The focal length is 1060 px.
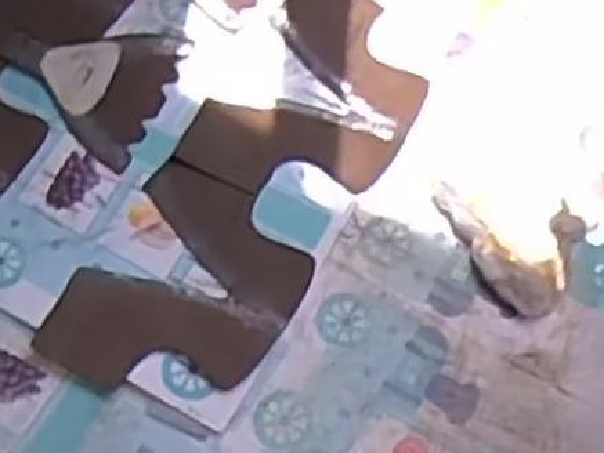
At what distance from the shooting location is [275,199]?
77.7 cm

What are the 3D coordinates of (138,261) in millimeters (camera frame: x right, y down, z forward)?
(-117, 25, 758)

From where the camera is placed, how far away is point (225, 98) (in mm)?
811

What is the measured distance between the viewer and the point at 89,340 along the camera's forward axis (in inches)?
28.90

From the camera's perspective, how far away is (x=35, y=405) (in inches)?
28.22

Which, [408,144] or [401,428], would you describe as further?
[408,144]

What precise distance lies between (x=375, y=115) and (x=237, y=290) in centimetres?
17.2

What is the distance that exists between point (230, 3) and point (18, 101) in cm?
18.4

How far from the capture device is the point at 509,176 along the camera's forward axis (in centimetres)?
78.5

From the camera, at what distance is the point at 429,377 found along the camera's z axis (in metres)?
0.734

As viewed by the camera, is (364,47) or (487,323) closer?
(487,323)

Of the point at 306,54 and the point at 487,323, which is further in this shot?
the point at 306,54

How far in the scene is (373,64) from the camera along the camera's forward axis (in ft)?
2.679

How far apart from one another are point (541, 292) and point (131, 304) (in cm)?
28.6

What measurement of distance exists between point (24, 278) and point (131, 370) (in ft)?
0.347

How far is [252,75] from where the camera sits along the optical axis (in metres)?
0.816

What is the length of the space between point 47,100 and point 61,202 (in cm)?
8.5

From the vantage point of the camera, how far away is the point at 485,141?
801 mm

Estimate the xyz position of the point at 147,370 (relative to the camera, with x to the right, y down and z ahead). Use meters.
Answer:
(-0.106, 0.099, 0.724)

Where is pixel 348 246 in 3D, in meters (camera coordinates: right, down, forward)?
(0.034, 0.014, 0.768)

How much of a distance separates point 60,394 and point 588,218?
0.393 m
